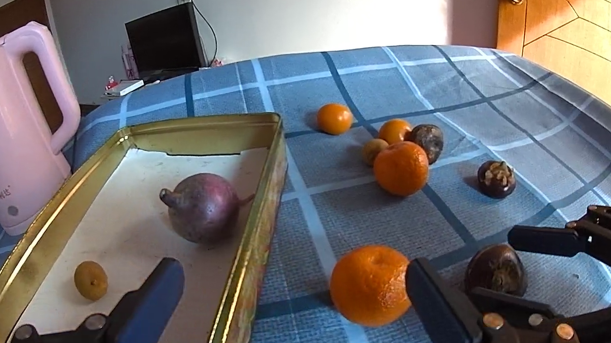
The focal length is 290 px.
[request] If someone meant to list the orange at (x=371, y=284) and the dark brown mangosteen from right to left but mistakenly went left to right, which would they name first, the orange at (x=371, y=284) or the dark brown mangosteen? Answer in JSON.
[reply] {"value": "the orange"}
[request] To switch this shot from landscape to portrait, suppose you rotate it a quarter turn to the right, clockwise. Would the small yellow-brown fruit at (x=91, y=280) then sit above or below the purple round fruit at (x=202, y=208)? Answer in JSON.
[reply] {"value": "above"}
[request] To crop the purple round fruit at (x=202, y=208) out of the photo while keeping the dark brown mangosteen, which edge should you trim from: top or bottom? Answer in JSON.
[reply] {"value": "top"}
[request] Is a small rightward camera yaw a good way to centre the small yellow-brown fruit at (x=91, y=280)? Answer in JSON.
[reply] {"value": "no"}
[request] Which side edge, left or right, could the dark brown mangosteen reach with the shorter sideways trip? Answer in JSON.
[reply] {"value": "right"}
